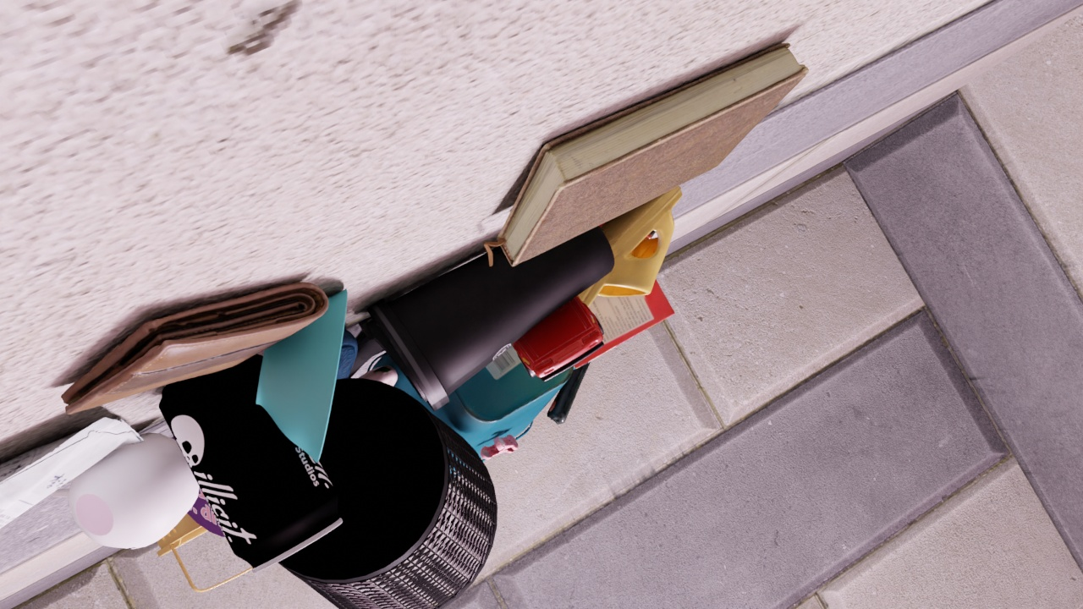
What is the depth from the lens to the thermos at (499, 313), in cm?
69.0
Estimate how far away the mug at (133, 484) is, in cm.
64.4
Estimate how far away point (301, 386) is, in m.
0.512
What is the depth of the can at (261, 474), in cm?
56.8
